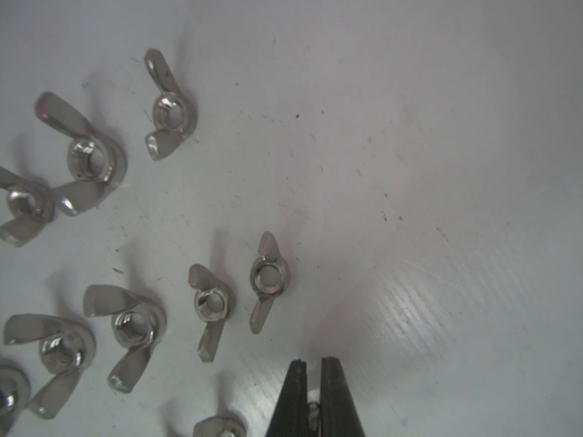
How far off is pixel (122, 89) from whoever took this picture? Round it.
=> It's roughly 10 centimeters from the lens.
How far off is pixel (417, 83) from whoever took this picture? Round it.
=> It's roughly 10 centimeters from the lens.
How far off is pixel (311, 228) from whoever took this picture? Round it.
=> It's roughly 10 centimeters from the lens.
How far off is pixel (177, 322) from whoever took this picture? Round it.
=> It's roughly 10 centimeters from the lens.
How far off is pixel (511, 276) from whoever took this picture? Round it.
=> It's roughly 10 centimeters from the lens.
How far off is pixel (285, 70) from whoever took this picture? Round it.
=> It's roughly 10 centimeters from the lens.
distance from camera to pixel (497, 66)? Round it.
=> Pixel (497, 66) sits about 9 centimeters away.
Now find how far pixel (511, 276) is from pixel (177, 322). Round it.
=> I get 14 centimeters.
